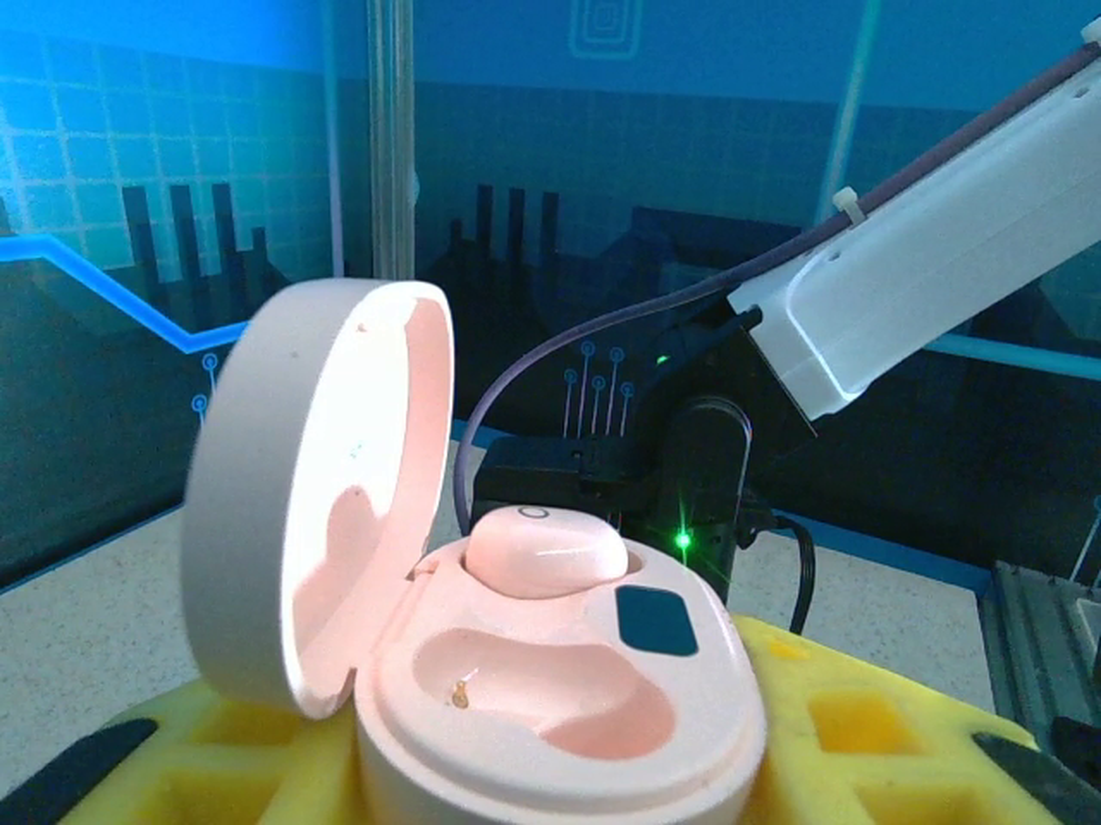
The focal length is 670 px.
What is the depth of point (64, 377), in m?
0.552
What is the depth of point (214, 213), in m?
0.638
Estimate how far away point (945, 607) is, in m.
0.583
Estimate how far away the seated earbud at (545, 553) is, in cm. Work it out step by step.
Physical size ≈ 2.1 cm
Opposite edges: (465, 553), (628, 553)
Apparent size = 628 - 465 = 163 px
Depth = focal length · physical size / apparent size = 670 · 2.1 / 163 = 8.6 cm
